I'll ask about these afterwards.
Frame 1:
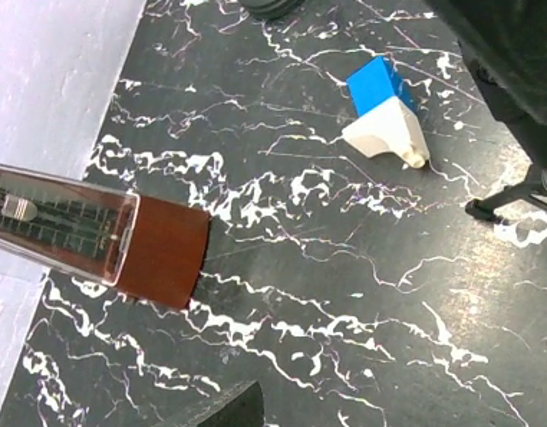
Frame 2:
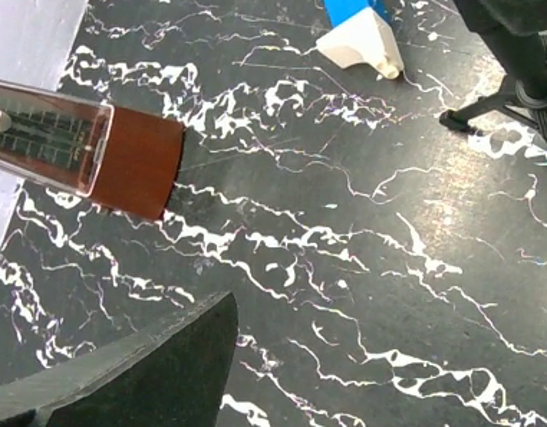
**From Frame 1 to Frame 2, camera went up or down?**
Down.

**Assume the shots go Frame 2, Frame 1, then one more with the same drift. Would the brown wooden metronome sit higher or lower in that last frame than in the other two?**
Lower.

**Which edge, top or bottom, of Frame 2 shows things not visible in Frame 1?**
Bottom.

